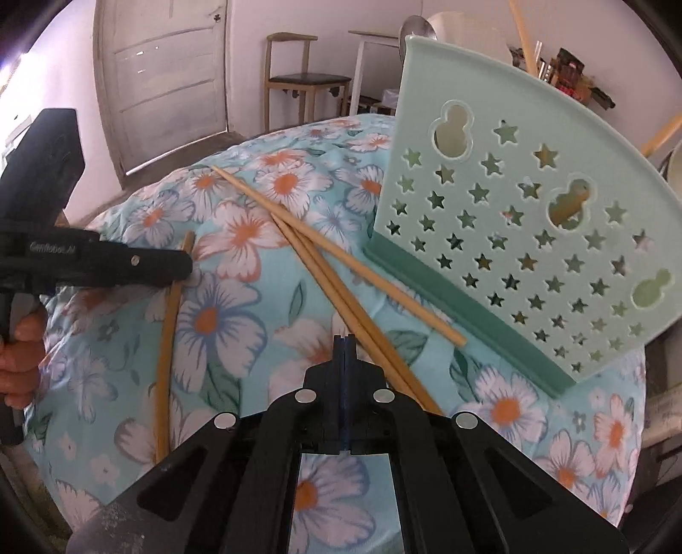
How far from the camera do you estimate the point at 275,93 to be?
1221 mm

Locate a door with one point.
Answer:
(166, 77)

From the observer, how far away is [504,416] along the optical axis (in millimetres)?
104

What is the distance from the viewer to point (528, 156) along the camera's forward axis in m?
0.075

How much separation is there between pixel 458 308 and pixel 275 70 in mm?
1628

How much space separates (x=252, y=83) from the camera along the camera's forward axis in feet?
3.604

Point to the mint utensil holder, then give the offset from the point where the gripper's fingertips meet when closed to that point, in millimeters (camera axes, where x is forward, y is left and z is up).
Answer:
[533,213], offset (-43, -76, 64)

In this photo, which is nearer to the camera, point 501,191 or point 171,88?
point 501,191

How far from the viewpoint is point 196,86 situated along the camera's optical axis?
103.1 cm

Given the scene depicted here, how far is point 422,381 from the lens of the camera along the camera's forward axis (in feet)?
0.373

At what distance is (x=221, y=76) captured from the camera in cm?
108.9

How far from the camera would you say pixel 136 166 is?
3.582 ft

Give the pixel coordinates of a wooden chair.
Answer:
[299,81]

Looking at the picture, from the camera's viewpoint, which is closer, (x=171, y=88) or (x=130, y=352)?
(x=130, y=352)

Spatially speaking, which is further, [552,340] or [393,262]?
[393,262]

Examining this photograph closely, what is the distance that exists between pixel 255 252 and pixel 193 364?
0.077 metres

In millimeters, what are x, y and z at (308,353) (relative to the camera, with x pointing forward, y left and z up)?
(118, 18, -34)

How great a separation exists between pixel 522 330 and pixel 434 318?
5.1 centimetres

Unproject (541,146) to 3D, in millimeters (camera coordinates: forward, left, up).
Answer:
(68, -72, 50)

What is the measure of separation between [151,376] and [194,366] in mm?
25
